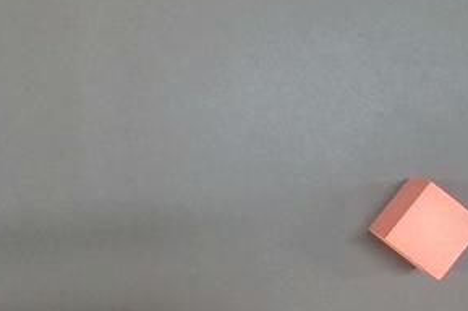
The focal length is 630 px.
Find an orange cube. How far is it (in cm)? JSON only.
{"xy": [421, 224], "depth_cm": 52.8}
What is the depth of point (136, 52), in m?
0.57
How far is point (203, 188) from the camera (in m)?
0.59
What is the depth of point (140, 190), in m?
0.59
